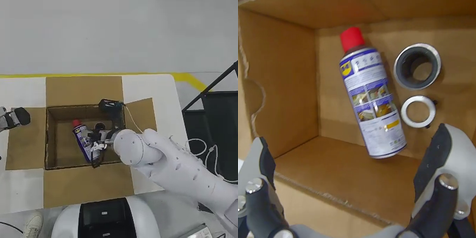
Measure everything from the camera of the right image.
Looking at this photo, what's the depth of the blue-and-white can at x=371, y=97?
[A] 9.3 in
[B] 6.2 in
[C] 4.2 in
A
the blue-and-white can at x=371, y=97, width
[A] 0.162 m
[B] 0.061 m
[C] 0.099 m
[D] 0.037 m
B
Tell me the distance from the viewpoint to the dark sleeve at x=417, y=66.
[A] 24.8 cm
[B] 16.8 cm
A
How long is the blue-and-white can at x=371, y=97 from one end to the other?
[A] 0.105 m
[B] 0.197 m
B
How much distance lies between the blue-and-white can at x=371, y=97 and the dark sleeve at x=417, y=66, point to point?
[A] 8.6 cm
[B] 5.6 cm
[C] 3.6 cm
A
